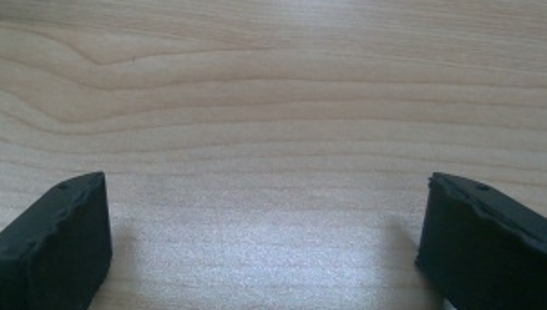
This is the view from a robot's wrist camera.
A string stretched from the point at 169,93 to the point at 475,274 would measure 10 centimetres.
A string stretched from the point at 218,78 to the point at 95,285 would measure 8 centimetres.
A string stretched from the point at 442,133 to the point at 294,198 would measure 5 centimetres.
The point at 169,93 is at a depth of 13 centimetres.
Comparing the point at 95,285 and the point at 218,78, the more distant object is the point at 218,78.
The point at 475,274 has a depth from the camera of 8 centimetres.
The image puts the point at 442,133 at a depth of 13 centimetres.
